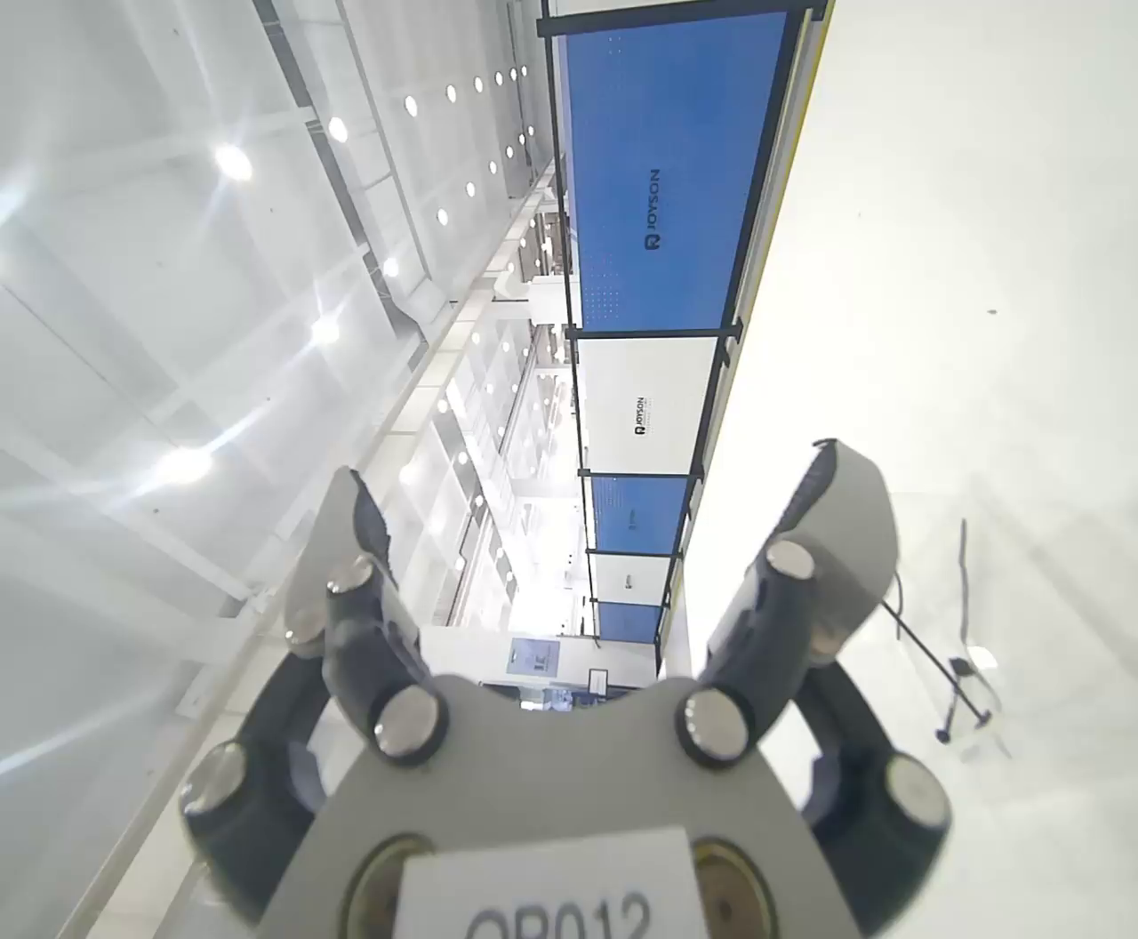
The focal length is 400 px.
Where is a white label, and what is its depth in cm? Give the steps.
Pixel: (629, 885)
Opposite edges: (402, 882), (695, 882)
Span in pixels = 695 - 402 = 293 px
Physical span ≈ 3.2 cm
Distance from the camera = focal length × physical span / span in pixels = 400 × 3.2 / 293 = 4.4 cm
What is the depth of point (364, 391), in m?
3.852
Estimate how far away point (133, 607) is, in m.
2.381
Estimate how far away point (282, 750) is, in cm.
6.8
